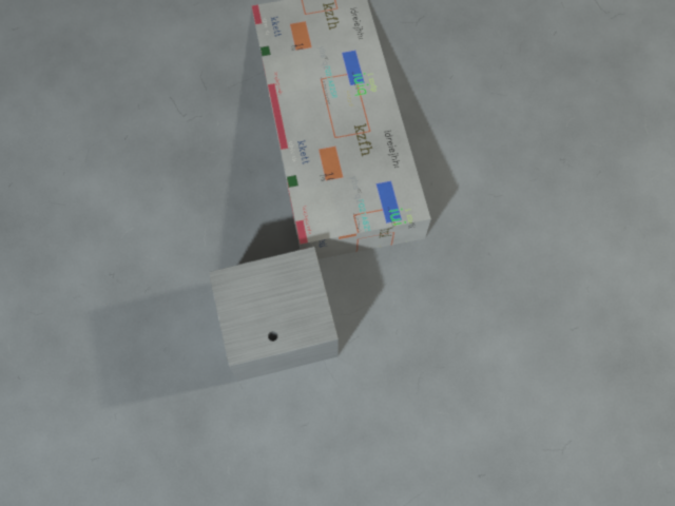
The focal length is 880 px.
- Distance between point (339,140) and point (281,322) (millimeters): 129 millimeters
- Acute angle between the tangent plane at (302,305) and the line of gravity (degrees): 90 deg
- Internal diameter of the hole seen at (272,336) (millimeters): 6 millimeters
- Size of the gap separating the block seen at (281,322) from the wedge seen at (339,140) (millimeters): 8 millimeters
